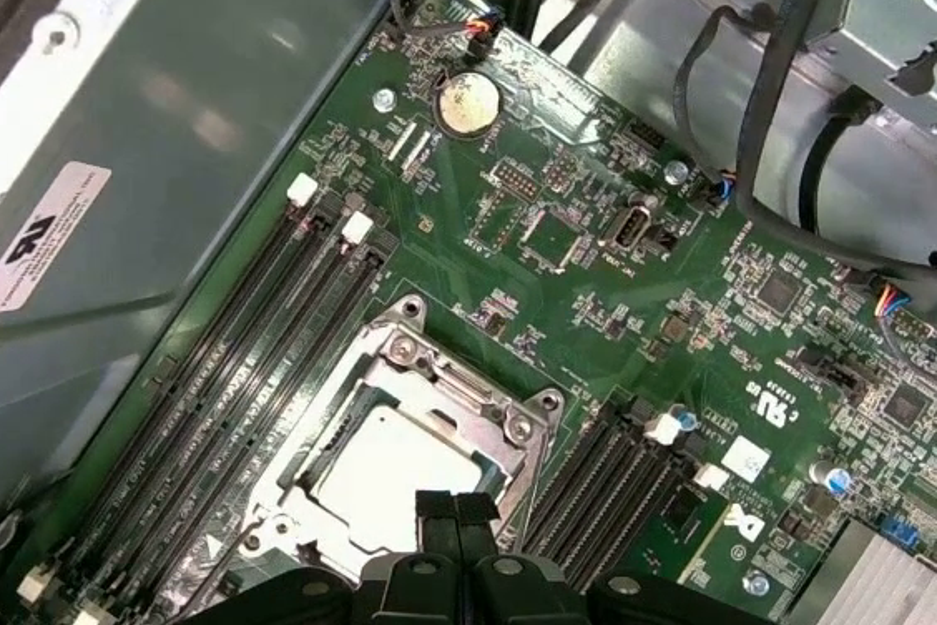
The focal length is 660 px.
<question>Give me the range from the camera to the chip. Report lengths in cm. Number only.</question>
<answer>21.0</answer>
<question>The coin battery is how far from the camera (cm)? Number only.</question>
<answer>21.4</answer>
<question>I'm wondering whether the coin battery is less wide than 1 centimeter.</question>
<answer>No.</answer>
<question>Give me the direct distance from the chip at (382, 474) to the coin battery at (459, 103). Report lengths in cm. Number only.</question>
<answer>12.2</answer>
